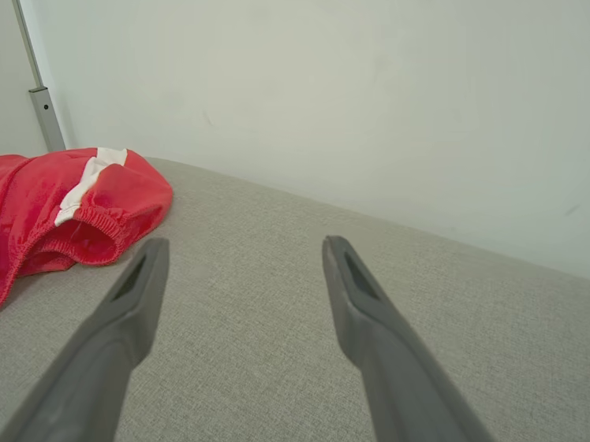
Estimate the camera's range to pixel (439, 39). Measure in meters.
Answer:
0.460 m.
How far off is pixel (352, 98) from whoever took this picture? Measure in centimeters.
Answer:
54.5 cm.
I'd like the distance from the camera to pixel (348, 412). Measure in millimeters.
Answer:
234 mm.
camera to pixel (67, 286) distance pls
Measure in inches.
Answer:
12.5 in.
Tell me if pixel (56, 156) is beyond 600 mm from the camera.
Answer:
No.
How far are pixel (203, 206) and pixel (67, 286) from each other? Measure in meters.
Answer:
0.164 m.
